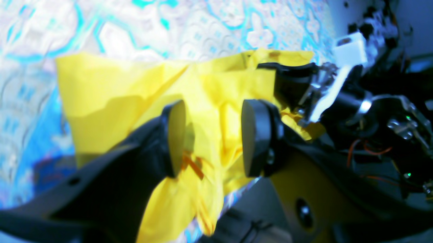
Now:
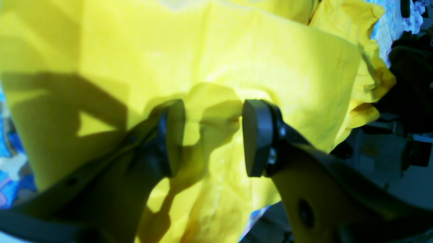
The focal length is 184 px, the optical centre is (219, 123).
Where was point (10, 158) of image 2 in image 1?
[62, 138]
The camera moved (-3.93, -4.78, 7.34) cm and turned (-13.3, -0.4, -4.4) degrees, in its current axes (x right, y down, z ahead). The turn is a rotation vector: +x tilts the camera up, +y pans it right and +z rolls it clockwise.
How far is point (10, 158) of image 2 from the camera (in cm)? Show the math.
In image 1: (62, 138)
Lens distortion: too large to triangulate
Estimated depth ≈ 7.8 cm
